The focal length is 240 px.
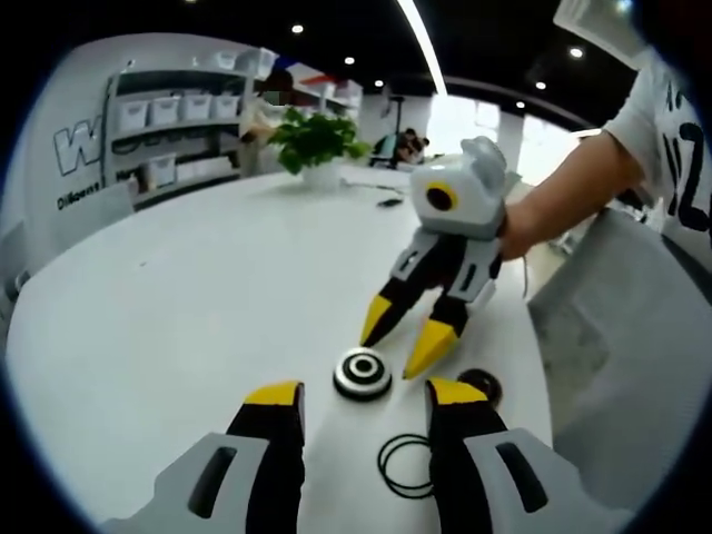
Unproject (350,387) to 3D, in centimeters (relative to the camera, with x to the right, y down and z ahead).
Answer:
(-0.8, 7.8, 14.9)

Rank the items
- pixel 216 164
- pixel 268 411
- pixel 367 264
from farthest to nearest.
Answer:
pixel 216 164
pixel 367 264
pixel 268 411

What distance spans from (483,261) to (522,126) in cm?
533.0

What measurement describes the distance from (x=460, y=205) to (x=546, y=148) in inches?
211.86

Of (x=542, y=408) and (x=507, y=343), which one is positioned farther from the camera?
(x=507, y=343)

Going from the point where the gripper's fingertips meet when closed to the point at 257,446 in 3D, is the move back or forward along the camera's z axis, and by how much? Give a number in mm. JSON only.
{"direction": "back", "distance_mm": 60}

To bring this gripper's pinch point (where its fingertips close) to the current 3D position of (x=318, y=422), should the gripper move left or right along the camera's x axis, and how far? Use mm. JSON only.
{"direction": "left", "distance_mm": 33}

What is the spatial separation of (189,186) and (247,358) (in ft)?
8.21

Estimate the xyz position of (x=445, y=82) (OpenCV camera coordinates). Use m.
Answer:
(1.712, -3.905, 3.452)

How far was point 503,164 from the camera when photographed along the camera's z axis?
15.0 cm

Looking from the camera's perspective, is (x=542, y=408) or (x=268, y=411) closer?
(x=268, y=411)

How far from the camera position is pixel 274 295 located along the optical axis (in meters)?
0.26

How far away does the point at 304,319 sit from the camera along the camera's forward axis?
0.23m

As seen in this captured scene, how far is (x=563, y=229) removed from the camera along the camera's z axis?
20.9 cm

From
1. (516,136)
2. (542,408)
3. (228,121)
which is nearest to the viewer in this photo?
(542,408)

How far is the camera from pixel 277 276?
29.2cm

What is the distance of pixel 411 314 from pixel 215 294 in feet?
0.76

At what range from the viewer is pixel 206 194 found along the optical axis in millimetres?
762

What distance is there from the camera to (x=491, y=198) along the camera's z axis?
159 mm

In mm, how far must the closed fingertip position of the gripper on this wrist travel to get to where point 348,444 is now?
55

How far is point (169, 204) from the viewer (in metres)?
0.66

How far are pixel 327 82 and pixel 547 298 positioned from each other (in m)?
3.94

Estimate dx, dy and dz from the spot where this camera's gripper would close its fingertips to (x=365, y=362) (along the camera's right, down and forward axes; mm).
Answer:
(-1, 8, 52)

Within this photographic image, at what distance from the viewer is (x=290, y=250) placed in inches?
14.21

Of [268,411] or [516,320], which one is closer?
[268,411]

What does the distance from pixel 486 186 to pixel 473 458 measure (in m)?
0.18

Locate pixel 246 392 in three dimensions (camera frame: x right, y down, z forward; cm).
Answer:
(-8.8, 9.0, 14.8)
